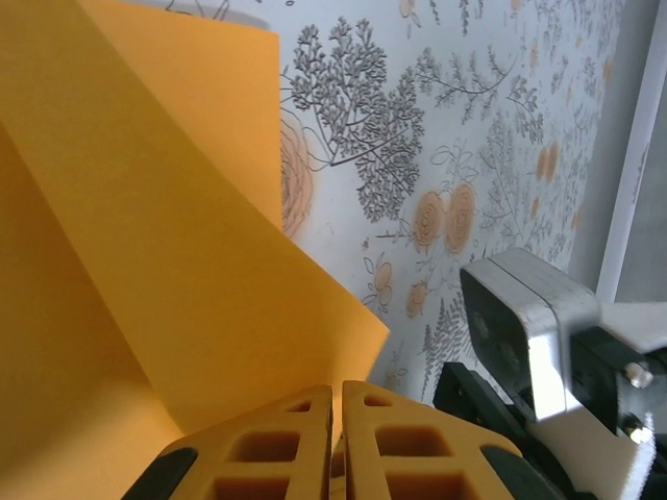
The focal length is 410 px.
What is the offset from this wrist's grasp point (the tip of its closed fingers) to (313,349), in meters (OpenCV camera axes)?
(-0.006, -0.011, 0.003)

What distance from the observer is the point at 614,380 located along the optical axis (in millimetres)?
105

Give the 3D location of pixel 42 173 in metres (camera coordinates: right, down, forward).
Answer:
(-0.048, -0.013, 0.068)

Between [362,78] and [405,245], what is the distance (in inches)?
2.98

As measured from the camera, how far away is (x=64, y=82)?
0.217 feet

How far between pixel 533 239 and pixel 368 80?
306 millimetres

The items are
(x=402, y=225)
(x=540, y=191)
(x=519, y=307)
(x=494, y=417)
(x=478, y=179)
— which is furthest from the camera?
(x=540, y=191)

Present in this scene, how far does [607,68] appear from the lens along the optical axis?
537mm

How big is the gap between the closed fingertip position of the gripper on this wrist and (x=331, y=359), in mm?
11

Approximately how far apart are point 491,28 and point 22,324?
0.772 ft

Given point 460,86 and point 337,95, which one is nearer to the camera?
point 337,95

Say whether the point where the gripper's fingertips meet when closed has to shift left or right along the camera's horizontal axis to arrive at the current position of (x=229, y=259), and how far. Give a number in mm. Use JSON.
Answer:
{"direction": "left", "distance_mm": 22}

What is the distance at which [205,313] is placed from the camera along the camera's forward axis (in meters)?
0.085

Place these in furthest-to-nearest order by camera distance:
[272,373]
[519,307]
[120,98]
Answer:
[519,307], [272,373], [120,98]

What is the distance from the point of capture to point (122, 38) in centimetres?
7.6

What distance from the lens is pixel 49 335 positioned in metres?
0.077

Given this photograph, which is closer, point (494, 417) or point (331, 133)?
point (331, 133)

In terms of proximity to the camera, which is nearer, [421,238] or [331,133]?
[331,133]

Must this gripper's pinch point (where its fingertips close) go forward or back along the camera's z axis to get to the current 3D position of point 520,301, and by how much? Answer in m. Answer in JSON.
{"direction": "forward", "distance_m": 0.023}

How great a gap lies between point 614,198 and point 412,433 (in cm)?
73.8

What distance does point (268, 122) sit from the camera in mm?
107

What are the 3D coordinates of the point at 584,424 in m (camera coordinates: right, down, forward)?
(0.083, 0.057, 0.133)

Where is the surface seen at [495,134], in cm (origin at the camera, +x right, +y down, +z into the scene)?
(10.1, -7.0, 24.7)

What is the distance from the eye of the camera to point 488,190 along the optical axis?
255 millimetres

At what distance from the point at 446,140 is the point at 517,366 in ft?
0.369

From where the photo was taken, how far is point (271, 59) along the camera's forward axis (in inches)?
4.07
